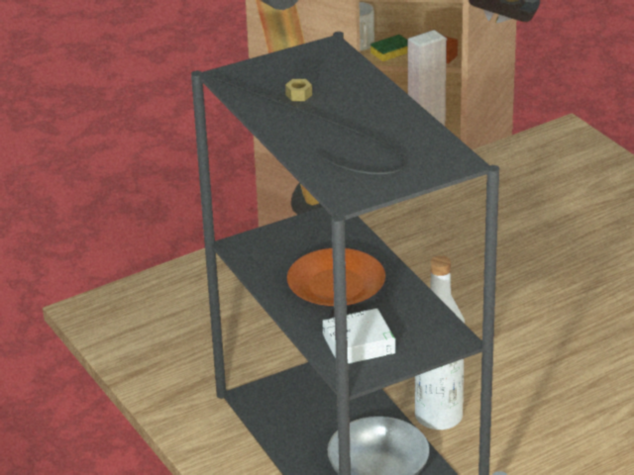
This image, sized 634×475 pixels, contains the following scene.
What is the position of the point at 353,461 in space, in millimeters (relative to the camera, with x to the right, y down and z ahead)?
(56, 347, 2808)

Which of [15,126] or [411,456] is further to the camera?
[15,126]

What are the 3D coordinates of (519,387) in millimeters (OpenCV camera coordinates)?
(330, 245, 2961)

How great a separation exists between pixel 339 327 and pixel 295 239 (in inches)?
16.43

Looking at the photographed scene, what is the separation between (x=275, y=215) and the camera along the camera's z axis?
466.3cm

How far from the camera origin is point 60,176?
515.3cm

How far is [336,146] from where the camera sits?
2.45m

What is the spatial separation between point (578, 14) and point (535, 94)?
53.7 cm

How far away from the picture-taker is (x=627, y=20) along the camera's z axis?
19.091 feet

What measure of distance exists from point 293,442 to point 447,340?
39.9cm

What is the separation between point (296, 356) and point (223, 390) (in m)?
0.16

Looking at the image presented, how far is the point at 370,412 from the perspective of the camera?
9.551ft

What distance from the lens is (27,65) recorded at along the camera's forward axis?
18.666ft

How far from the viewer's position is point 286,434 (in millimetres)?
2872

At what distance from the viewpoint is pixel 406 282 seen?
106.00 inches

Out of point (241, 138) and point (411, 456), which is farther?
point (241, 138)

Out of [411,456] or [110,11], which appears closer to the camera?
[411,456]
